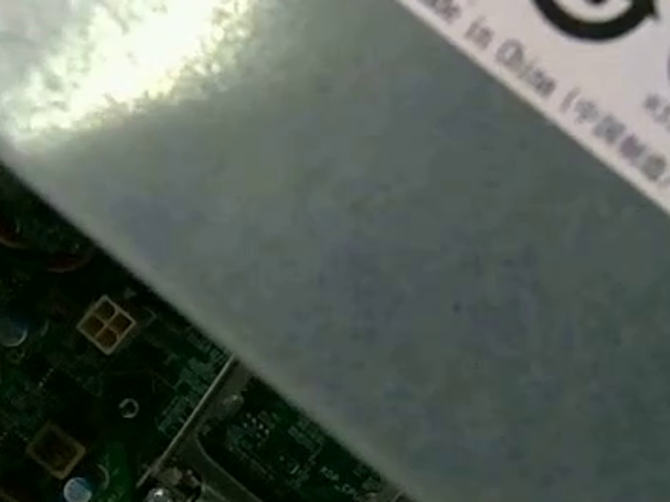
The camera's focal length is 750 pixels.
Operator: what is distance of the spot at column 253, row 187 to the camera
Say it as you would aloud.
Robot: Thirty-seven millimetres
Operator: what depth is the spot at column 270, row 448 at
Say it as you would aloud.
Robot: One hundred eighty-two millimetres
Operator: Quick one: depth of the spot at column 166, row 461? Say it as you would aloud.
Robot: One hundred eighty-two millimetres
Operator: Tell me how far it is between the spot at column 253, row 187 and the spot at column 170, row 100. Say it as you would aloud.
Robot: Six millimetres
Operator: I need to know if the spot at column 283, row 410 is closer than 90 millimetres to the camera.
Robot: Nope
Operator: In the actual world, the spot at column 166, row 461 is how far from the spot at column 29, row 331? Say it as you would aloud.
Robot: Forty-four millimetres
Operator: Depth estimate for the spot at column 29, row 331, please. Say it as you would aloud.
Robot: One hundred eighty millimetres
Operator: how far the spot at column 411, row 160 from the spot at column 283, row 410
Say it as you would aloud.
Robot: One hundred fifty-two millimetres
